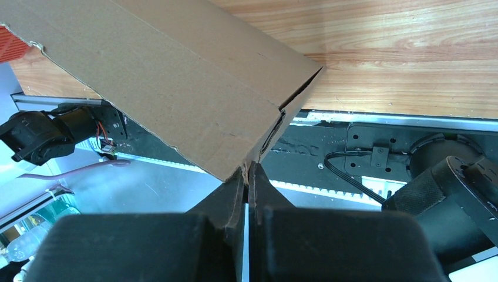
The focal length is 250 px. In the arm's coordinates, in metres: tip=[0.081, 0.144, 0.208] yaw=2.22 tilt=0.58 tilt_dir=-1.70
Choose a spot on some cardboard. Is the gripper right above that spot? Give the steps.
Cardboard: at (202, 79)
Going straight down, the gripper lands at: (312, 84)
Gap right in the picture ≈ -0.033 m
Gap up in the picture ≈ 0.046 m
Picture right, in the arm's axes = (cos(yaw), sin(yaw)) = (cos(2.22), sin(2.22)) = (-0.605, 0.797)
Picture up, in the arm's axes = (-sin(yaw), cos(yaw)) = (-0.797, -0.605)
Move = gap right × picture right + gap up × picture up = -0.033 × (-0.605, 0.797) + 0.046 × (-0.797, -0.605) = (-0.017, -0.054) m
Goal = tip + move = (0.081, 0.144) + (-0.017, -0.054) = (0.064, 0.090) m
Distance to move = √((-0.017)² + (-0.054)²) = 0.057 m
Lined up (within 0.02 m)? 0.057 ≥ 0.02, so no
